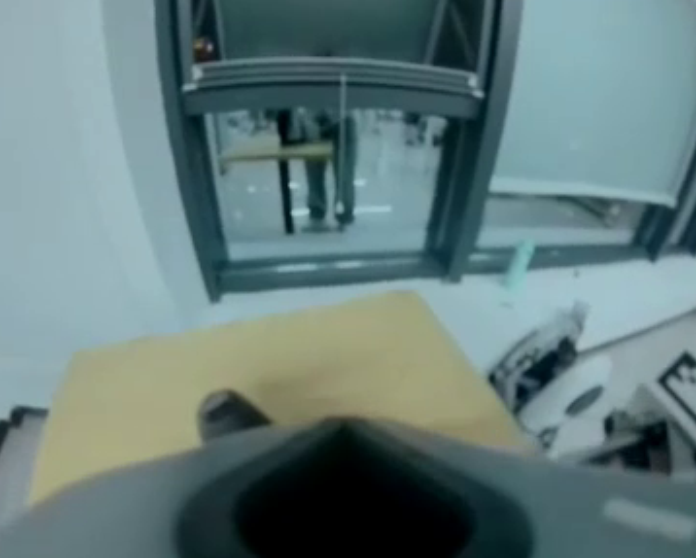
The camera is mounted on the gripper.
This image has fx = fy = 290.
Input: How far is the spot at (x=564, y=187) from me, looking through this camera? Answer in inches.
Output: That's 42 inches.
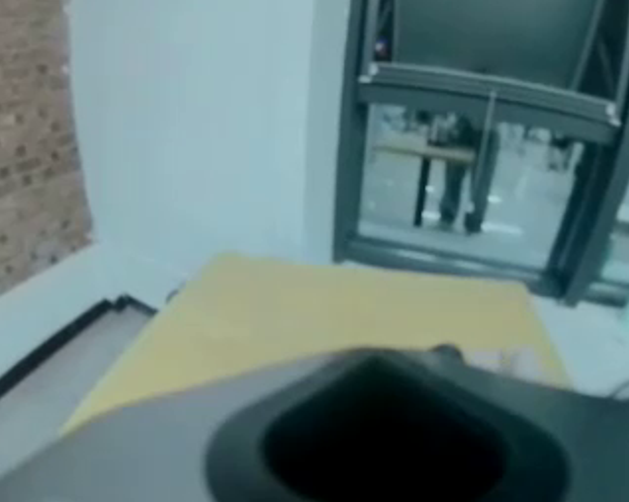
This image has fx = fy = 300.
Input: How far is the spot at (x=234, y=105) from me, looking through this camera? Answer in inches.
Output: That's 29 inches.
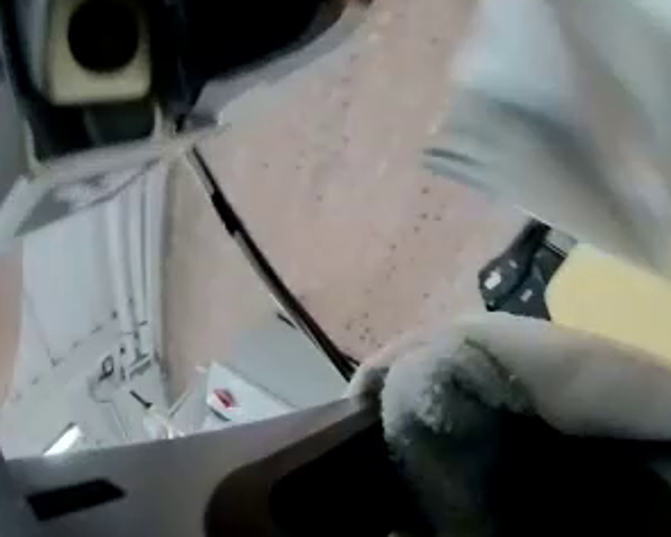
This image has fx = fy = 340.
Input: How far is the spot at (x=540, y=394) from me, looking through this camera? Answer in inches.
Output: That's 3 inches.
